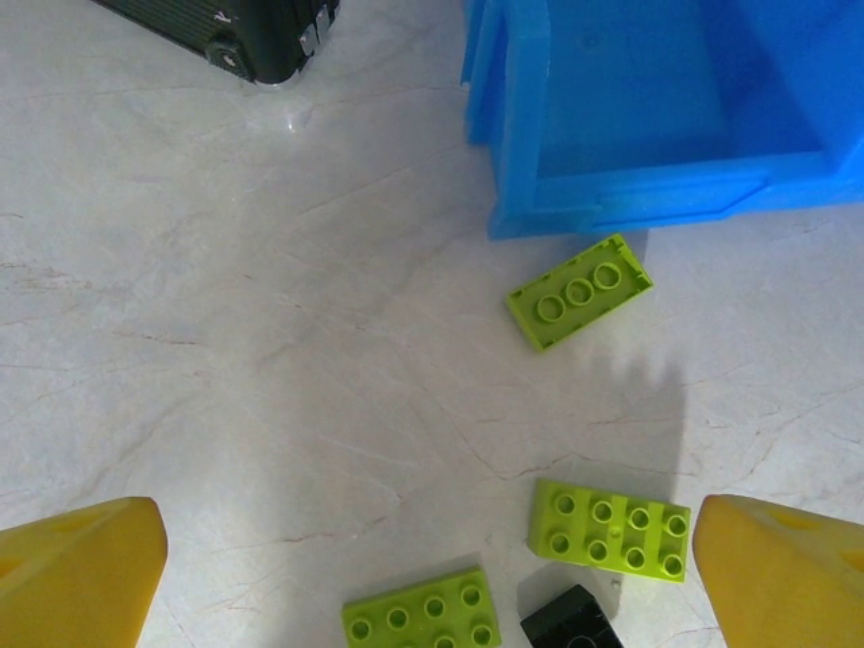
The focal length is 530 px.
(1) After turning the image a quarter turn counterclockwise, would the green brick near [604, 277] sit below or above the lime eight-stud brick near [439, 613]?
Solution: above
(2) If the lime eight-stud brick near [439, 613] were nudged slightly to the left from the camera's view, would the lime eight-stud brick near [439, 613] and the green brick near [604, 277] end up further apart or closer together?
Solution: further apart
